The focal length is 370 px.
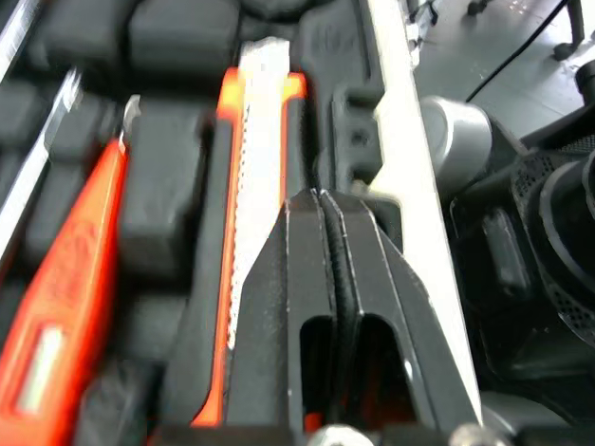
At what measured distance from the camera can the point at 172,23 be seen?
13.0cm

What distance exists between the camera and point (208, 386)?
0.257 feet

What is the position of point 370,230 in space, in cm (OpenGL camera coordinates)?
(1.4, -0.1, -6.9)

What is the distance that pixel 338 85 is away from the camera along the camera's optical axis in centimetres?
12.2

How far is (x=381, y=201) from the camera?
10.0 centimetres

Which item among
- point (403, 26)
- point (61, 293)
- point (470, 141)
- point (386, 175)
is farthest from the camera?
point (470, 141)

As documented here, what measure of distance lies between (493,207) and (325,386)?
21.8 centimetres

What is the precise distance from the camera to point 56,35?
123 mm

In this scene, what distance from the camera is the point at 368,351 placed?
0.059 metres

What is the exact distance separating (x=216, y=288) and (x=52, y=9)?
0.389ft

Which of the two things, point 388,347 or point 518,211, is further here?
point 518,211

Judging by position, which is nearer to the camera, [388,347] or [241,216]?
[388,347]

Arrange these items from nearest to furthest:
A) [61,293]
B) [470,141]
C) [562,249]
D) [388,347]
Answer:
[388,347] → [61,293] → [562,249] → [470,141]

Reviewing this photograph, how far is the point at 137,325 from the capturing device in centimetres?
9.4

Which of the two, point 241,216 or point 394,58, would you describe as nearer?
point 241,216

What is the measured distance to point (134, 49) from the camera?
127mm

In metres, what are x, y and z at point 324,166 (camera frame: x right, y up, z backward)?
(0.008, 0.016, -0.108)

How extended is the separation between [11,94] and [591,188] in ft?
0.805

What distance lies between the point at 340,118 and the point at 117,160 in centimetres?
6.5

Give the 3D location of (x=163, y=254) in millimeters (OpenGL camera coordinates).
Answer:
(-34, -8, -95)

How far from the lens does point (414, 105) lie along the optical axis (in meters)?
0.124

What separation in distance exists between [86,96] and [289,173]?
0.071 meters

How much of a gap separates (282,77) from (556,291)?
185 mm
